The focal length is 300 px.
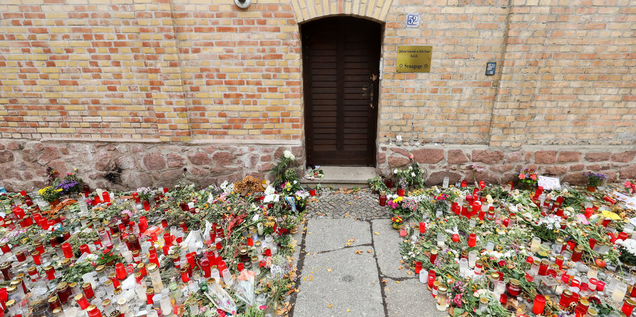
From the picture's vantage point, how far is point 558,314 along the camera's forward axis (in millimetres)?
2390

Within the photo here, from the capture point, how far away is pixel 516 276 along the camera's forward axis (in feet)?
9.21

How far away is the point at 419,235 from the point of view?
3653 mm

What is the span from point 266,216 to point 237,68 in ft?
6.86

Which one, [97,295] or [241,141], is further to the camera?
[241,141]

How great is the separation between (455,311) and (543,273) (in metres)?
1.05

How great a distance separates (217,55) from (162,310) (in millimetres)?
3144

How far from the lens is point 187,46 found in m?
4.21

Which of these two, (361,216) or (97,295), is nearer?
(97,295)

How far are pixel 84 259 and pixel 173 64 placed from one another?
2.57 meters

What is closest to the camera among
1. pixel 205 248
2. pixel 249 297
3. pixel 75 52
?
pixel 249 297

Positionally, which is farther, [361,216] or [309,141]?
[309,141]

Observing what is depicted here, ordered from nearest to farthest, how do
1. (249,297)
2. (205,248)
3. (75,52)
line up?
1. (249,297)
2. (205,248)
3. (75,52)

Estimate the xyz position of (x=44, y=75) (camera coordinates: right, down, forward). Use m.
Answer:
(-3.87, -1.19, 4.42)

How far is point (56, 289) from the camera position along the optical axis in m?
2.77

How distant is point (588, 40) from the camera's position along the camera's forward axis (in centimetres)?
389

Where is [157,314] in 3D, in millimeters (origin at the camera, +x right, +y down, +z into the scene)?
(-1320, 1290, 2580)

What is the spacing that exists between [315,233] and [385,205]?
1.15 metres

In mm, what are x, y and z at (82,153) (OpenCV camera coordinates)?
(-3605, -87, 4792)

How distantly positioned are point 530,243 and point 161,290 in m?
3.97

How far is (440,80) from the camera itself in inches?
166

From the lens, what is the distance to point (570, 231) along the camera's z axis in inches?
133

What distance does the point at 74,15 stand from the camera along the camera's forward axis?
4112 millimetres
